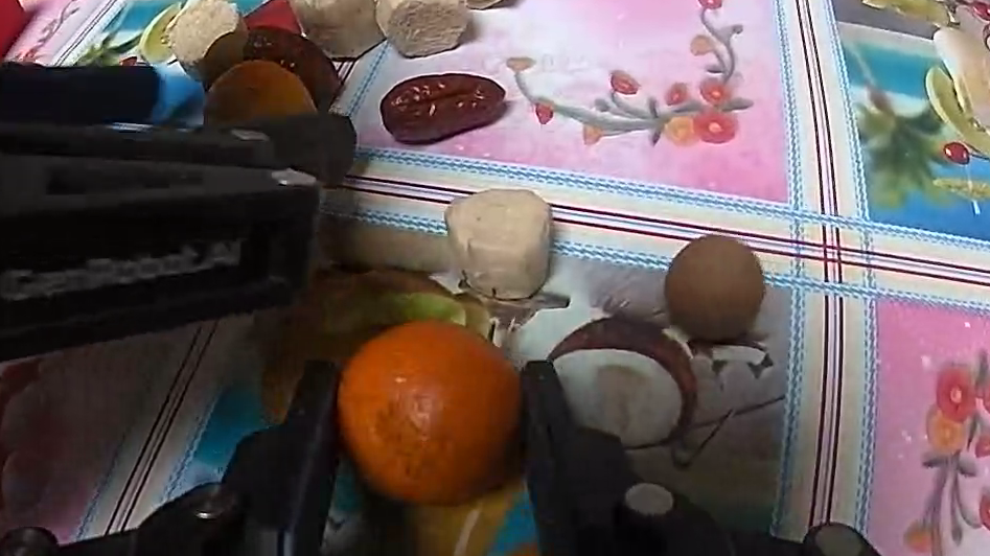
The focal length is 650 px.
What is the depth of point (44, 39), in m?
0.263
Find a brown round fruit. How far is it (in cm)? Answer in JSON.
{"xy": [712, 286], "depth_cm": 11.8}
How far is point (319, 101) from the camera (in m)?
0.182
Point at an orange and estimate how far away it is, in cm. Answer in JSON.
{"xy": [428, 399], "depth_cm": 10.5}
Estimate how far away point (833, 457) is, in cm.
10.5
